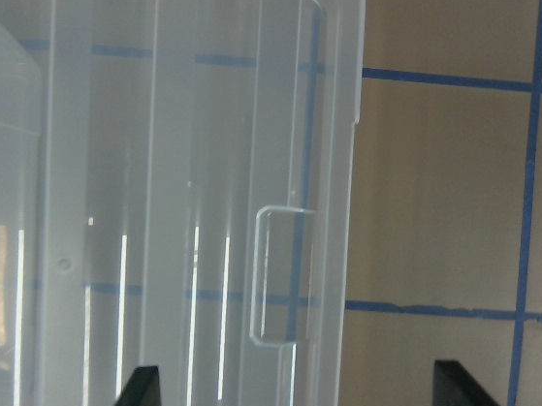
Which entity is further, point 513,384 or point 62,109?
point 513,384

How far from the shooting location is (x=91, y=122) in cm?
44.9

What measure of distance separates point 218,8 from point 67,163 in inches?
8.54

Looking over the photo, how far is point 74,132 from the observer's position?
0.45 metres

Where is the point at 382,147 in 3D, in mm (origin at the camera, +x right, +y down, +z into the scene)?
(114, -56, 465)

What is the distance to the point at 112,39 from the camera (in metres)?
0.45

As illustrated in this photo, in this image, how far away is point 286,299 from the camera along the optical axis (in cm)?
46.3

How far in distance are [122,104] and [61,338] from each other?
24.6 centimetres

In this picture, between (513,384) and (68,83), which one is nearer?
(68,83)

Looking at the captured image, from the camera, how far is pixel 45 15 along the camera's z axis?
44.4 centimetres

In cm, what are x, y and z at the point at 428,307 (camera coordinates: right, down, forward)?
(16.3, 10.9, 47.1)

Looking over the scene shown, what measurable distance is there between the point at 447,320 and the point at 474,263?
0.07 m

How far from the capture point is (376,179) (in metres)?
0.47

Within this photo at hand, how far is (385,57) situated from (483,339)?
0.31 m

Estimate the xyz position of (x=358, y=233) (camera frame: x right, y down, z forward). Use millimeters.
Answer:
(90, 31, 466)

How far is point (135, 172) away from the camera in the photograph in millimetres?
453

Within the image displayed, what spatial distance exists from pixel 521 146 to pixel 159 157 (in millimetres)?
372

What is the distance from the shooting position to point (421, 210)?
46.9 cm

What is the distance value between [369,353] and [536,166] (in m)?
0.26

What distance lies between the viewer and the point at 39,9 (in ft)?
1.45
